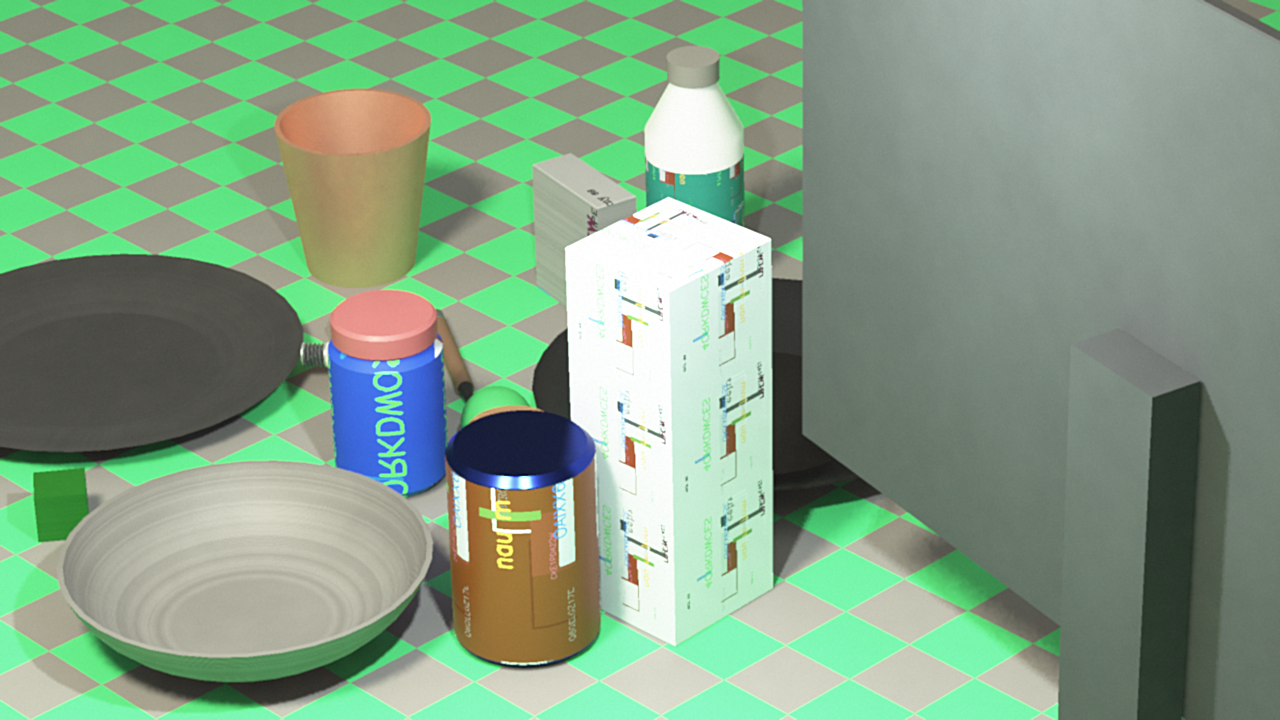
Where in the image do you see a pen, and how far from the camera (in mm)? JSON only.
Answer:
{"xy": [454, 360], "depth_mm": 2240}

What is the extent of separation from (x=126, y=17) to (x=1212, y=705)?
120.4 centimetres

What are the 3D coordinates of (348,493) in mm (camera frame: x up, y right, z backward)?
(-69, -151, -2067)

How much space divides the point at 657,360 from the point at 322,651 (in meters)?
0.215

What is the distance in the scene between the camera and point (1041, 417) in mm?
1767

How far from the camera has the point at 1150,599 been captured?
169.1cm

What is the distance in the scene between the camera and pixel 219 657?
1.917 m

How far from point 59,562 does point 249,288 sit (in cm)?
35.0

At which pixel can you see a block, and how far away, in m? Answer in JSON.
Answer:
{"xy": [59, 502], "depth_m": 2.087}

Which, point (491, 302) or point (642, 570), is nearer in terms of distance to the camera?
point (642, 570)

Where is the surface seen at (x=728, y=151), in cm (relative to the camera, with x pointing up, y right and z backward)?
(11.8, 5.0, -226.6)

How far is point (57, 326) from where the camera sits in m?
2.298

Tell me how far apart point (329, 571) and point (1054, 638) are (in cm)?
37.2

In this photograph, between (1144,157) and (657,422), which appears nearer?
(1144,157)

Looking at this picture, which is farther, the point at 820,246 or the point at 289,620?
the point at 289,620

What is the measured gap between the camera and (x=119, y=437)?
216.5cm

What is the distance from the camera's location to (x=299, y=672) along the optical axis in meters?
1.950

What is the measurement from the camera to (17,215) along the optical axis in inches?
95.80

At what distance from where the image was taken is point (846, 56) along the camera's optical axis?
5.990ft
